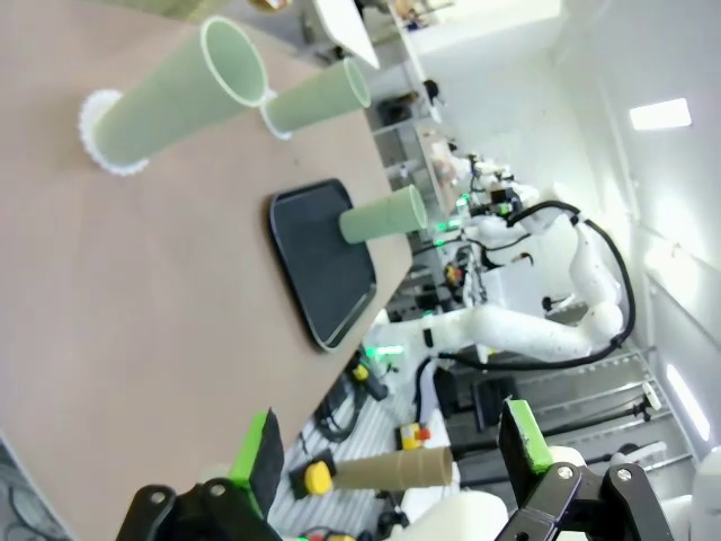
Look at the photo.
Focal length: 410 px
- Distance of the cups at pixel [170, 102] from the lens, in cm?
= 28.5
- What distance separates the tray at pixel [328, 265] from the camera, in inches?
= 28.5
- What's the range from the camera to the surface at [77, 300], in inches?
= 11.1
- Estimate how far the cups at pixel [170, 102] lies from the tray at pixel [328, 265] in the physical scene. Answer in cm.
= 46.6
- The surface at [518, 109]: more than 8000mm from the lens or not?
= No
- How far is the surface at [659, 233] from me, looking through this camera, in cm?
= 325.6
